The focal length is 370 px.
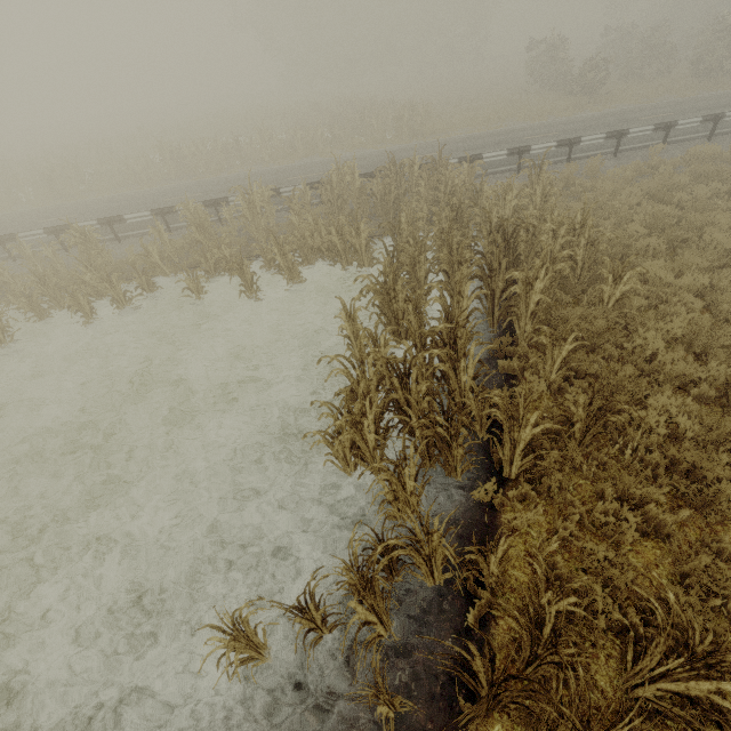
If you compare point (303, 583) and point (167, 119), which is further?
point (167, 119)

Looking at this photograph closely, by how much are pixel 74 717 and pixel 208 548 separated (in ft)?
6.77

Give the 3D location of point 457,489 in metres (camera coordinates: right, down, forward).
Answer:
(1.34, 1.81, 5.34)

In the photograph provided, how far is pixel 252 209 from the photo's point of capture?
1195cm

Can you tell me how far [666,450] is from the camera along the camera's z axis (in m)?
5.05

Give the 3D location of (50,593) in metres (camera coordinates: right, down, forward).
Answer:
(-4.66, 3.38, 5.41)

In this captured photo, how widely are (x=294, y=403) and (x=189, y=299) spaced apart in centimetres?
671

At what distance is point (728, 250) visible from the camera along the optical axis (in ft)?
28.0

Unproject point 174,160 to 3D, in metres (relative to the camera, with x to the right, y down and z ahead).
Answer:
(-11.20, -12.00, 21.39)

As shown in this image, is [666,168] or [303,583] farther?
[666,168]

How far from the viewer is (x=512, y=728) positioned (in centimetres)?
342

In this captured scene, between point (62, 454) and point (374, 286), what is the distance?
7205 mm

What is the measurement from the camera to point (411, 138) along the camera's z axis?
72.6 feet

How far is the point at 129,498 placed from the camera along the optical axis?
6.48 metres

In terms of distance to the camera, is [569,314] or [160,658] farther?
[569,314]

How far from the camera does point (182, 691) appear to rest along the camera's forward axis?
13.6 feet

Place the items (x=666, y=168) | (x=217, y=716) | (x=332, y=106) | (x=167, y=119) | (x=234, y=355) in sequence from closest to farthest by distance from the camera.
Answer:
(x=217, y=716)
(x=234, y=355)
(x=666, y=168)
(x=332, y=106)
(x=167, y=119)

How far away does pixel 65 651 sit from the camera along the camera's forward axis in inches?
187

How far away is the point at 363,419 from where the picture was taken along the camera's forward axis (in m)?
4.91

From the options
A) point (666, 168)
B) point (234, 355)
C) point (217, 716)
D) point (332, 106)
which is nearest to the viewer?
point (217, 716)
